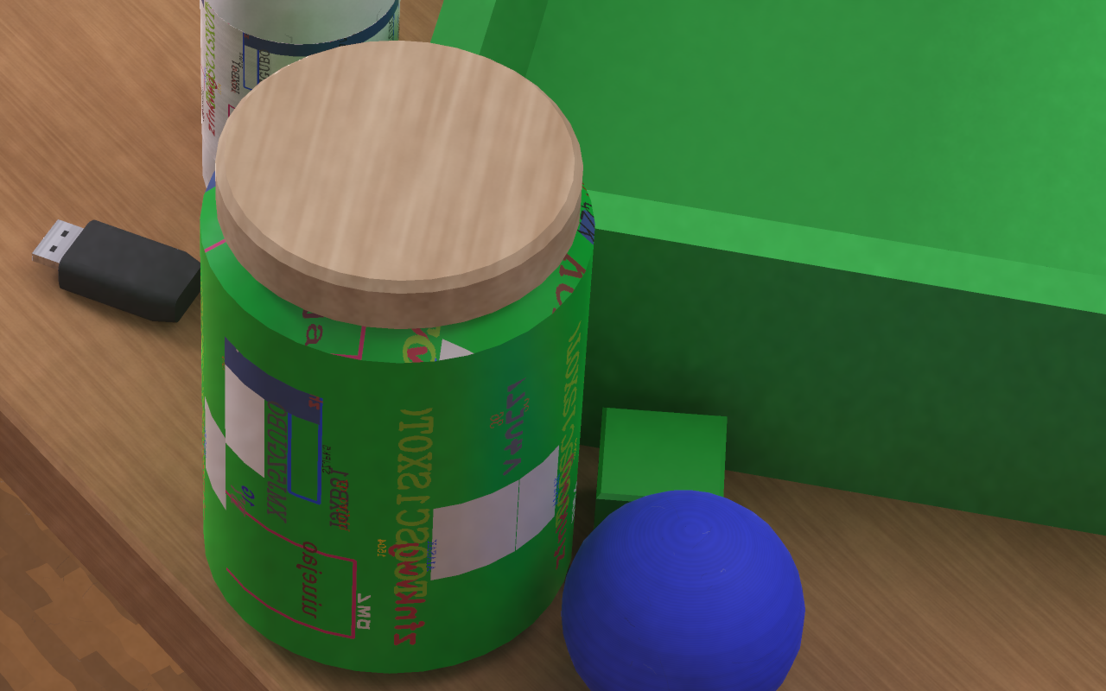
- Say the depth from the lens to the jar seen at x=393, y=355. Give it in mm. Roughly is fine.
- 1041mm
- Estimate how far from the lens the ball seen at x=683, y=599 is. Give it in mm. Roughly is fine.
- 1075mm
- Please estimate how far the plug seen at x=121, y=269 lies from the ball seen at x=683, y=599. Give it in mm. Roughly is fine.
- 202mm
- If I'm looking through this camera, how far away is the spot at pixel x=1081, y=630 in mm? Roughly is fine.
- 1143mm
